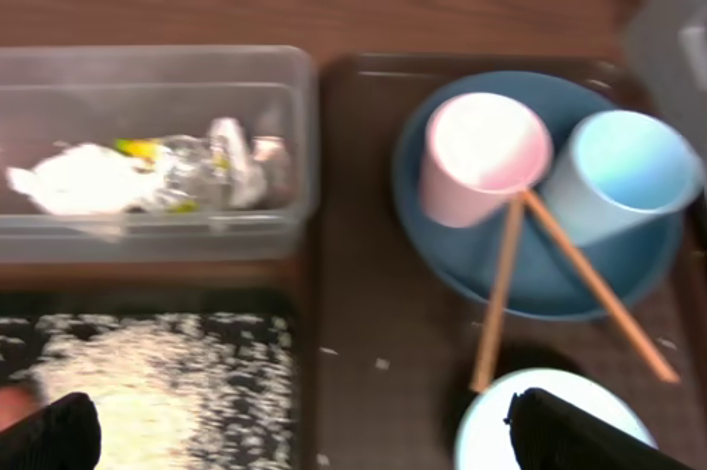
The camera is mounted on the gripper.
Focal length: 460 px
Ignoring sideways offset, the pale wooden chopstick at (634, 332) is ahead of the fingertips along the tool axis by sixteen centimetres.
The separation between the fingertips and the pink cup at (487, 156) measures twenty-nine centimetres.
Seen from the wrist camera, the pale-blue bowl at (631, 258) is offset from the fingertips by twenty-four centimetres right.
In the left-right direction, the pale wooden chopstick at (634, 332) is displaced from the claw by twenty centimetres right.
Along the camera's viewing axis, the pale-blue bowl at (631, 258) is thirty-three centimetres out.
